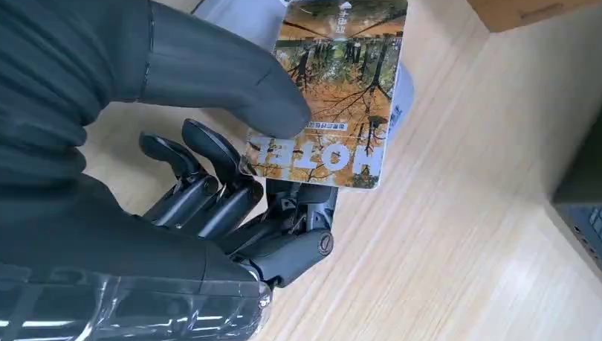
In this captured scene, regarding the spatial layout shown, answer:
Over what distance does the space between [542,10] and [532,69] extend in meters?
0.071

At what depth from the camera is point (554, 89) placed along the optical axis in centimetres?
29.0

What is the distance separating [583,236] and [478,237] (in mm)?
132

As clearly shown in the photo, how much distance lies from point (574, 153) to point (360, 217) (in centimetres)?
24.9

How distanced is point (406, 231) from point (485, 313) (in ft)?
0.402

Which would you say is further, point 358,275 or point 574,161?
point 574,161

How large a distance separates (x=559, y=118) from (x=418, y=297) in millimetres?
217

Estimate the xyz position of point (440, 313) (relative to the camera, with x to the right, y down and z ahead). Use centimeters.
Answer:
(11.2, 11.5, 25.5)

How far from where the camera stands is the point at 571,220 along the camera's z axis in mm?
296

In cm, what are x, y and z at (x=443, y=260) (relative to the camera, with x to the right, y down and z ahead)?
(11.3, 7.1, 25.2)

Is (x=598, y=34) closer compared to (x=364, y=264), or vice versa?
(x=364, y=264)

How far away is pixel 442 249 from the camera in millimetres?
251

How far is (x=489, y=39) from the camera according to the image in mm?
254

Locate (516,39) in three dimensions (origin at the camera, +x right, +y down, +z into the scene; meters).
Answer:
(0.183, -0.111, 0.267)

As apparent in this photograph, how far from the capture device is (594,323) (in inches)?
13.46

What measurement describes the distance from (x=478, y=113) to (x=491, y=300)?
0.163m

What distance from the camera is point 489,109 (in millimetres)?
261

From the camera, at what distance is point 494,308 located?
0.918ft

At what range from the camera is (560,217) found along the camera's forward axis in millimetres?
306

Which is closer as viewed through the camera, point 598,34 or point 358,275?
point 358,275

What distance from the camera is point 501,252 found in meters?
0.278
